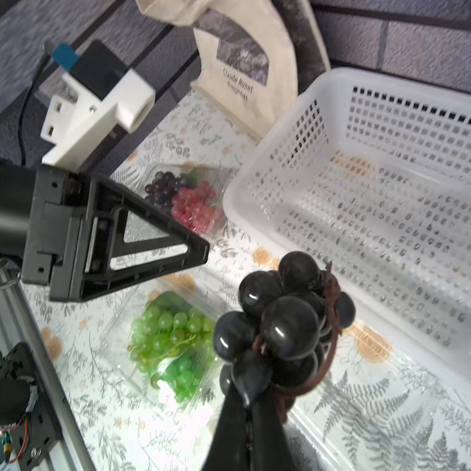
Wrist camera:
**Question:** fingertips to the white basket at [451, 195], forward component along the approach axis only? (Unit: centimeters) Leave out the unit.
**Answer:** 28.6

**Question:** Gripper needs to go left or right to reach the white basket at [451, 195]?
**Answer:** right

